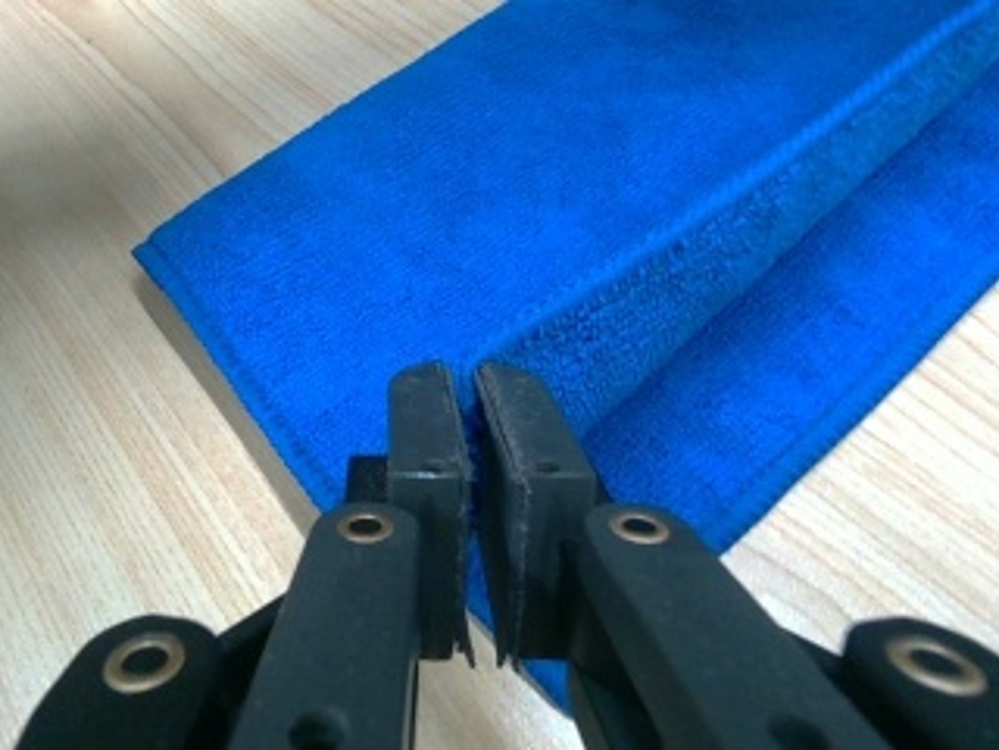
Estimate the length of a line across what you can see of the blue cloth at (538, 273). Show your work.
True span: about 20.2 cm
Edge pixels: (151, 273), (997, 273)
Apparent span = 997 - 151 = 846 px
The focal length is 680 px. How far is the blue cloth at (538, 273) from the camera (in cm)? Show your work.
Distance from the camera = focal length * true span / apparent span = 680 * 20.2 / 846 = 16.2 cm
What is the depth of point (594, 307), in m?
0.124
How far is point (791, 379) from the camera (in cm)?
14.7
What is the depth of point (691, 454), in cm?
13.2
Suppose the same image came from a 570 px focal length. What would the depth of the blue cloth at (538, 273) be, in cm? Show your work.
Distance from the camera = focal length * true span / apparent span = 570 * 20.2 / 846 = 13.6 cm
